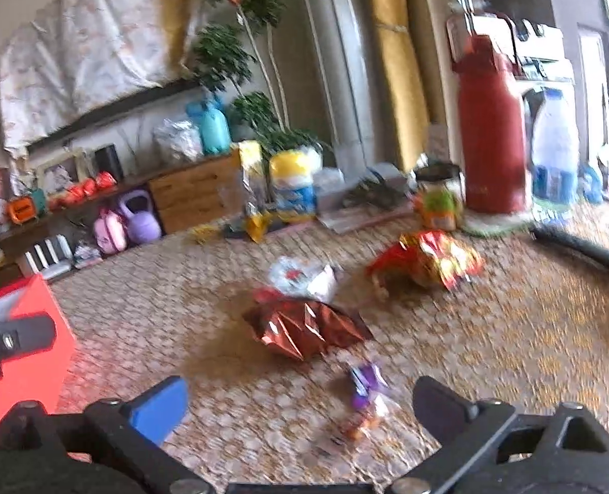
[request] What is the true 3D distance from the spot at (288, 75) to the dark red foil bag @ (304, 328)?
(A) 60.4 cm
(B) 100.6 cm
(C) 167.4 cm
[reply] C
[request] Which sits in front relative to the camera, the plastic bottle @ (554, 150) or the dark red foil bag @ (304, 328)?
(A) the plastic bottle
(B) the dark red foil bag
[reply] B
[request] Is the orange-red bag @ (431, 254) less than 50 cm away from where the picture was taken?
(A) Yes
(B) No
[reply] A
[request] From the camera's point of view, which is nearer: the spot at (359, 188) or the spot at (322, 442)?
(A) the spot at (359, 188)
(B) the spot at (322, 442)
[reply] B
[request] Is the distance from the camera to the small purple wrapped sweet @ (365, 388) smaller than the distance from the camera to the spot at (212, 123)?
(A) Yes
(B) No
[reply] A
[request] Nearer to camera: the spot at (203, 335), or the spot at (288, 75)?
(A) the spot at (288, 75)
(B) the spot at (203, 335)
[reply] B
